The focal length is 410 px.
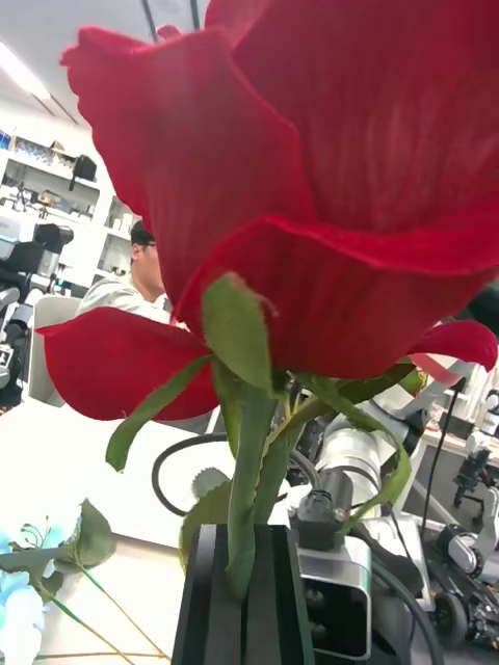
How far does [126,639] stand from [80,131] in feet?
18.566

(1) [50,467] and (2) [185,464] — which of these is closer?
(1) [50,467]

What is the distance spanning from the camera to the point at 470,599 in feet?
6.283

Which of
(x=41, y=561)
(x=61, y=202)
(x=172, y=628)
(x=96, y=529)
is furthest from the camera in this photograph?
(x=61, y=202)

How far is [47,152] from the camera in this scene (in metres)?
4.910

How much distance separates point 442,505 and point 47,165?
18.103 ft

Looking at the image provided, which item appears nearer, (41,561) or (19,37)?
(41,561)

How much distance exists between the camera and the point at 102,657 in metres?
0.458

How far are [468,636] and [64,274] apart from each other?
320.0 centimetres

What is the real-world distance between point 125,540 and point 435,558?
211.8cm

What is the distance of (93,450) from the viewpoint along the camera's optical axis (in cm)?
90.2

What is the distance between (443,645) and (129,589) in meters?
1.914

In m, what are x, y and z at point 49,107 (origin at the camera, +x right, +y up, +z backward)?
(-2.353, 2.689, -4.801)

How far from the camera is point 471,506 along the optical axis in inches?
133.01

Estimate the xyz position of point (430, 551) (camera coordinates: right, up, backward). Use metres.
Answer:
(1.018, -1.213, -2.237)

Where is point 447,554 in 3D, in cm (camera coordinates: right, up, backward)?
(108.2, -120.0, -217.9)

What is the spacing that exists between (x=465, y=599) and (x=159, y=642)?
2.014 metres

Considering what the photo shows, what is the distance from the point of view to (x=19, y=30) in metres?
3.689

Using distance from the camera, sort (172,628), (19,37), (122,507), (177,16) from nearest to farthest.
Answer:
(172,628), (122,507), (177,16), (19,37)

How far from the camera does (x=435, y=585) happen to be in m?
2.004

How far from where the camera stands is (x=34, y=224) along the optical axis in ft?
6.711

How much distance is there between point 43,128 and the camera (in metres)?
4.863
